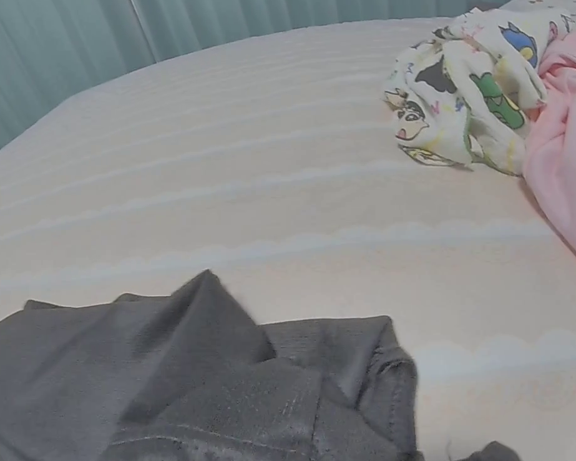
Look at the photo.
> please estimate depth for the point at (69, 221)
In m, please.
The camera is 0.263 m from the point at (69, 221).
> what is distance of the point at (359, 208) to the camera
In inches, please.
8.0 in from the camera.
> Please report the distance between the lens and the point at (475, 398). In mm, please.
Maybe 104 mm.
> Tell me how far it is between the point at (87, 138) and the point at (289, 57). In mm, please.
Best guess: 394 mm.
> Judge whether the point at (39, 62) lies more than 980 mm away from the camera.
Yes.
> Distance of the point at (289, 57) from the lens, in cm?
Roughly 61.7 cm from the viewpoint.
